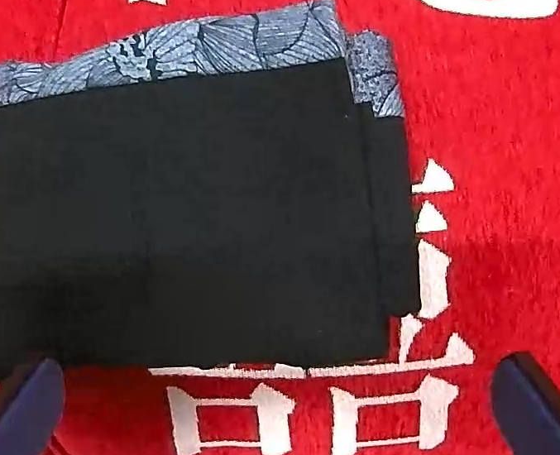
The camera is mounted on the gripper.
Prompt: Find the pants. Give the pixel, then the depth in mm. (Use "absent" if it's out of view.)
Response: 172,218, 267 mm

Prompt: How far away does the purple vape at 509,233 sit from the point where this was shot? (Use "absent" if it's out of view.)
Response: absent

